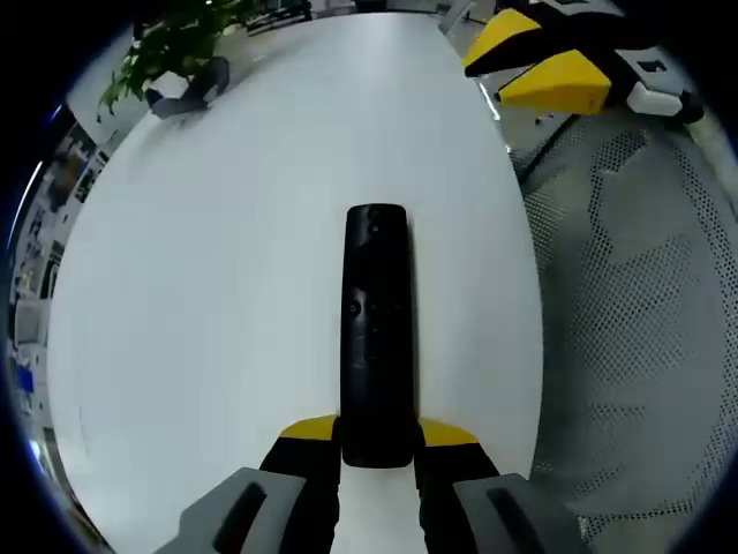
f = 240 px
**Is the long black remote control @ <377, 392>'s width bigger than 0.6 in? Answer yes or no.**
Yes

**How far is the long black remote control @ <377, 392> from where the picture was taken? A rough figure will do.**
About 11 cm

